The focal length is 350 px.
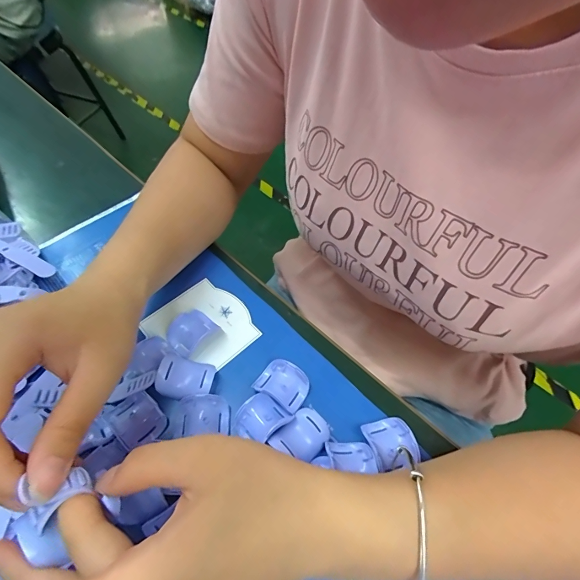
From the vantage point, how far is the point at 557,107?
0.147m

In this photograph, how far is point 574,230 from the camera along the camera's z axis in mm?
159

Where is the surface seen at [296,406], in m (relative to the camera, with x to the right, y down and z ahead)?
(0.005, 0.086, 0.260)

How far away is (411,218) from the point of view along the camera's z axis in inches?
8.11

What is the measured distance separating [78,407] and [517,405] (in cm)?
41.2

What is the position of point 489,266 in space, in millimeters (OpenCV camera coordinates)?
(106, -12, 188)

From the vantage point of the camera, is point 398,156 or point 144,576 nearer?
point 144,576

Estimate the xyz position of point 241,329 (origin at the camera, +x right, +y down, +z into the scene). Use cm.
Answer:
(-4.1, 3.3, 29.9)

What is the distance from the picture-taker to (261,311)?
0.310m

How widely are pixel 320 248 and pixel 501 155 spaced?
0.136 metres

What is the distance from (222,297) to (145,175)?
1.856 m

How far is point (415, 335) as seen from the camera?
34.6 centimetres

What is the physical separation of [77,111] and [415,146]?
207.8 centimetres

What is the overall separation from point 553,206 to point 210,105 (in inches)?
10.33

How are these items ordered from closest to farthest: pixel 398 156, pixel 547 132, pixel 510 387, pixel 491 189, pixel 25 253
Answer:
pixel 547 132 < pixel 491 189 < pixel 398 156 < pixel 25 253 < pixel 510 387

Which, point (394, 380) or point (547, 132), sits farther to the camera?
point (394, 380)

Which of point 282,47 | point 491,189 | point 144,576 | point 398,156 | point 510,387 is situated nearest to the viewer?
point 144,576

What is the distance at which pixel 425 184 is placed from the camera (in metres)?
0.194

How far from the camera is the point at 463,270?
197mm

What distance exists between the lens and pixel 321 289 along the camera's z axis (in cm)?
40.7

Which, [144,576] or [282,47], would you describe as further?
[282,47]

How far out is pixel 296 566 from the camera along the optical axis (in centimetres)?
14.7
